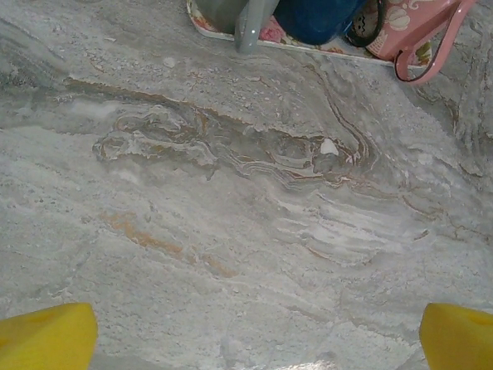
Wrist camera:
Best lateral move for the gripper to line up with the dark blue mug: right.
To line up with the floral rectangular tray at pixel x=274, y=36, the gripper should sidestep right.
